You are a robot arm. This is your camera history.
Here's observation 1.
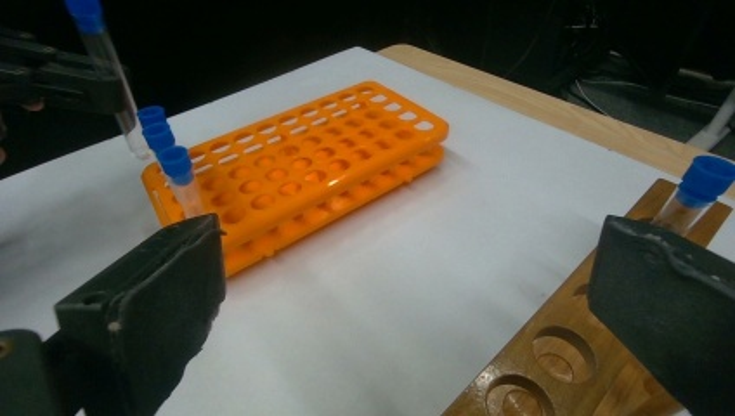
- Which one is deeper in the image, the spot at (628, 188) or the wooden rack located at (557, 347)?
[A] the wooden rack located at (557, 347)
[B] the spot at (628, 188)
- [B] the spot at (628, 188)
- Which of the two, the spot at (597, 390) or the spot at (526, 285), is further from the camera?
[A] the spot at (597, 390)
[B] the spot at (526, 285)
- [B] the spot at (526, 285)
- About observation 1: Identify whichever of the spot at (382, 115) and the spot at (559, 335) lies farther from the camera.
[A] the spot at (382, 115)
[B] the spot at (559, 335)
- [A] the spot at (382, 115)
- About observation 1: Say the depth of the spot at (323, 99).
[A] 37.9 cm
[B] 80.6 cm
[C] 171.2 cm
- [A] 37.9 cm
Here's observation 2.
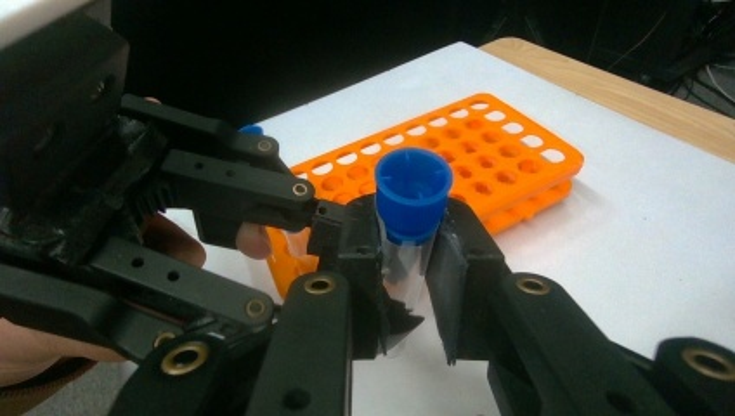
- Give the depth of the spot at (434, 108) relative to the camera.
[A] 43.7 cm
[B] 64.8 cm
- [A] 43.7 cm
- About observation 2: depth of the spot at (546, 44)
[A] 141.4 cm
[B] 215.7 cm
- [A] 141.4 cm
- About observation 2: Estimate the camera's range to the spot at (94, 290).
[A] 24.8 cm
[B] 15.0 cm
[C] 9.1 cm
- [C] 9.1 cm
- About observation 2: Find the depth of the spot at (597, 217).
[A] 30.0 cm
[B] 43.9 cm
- [A] 30.0 cm
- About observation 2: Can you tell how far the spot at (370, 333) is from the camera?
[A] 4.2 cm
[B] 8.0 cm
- [B] 8.0 cm
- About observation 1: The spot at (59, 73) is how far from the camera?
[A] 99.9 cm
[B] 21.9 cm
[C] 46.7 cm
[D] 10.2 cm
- [B] 21.9 cm
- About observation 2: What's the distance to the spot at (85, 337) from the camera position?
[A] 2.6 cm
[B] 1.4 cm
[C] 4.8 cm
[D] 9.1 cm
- [D] 9.1 cm
